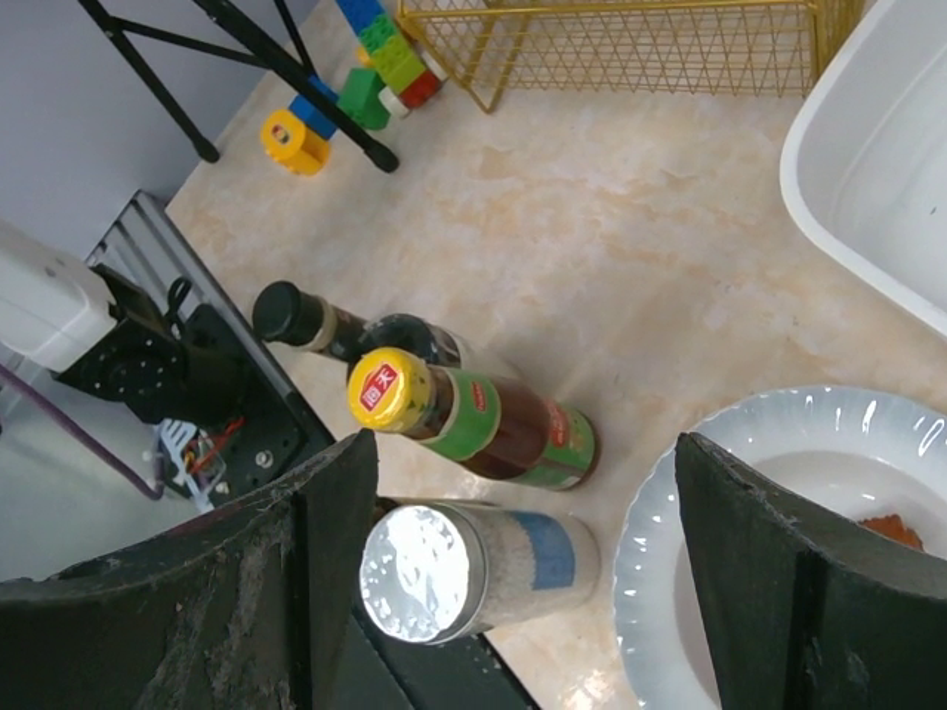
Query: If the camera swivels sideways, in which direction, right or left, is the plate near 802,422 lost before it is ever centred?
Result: left
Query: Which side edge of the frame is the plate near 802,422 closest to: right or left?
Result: right
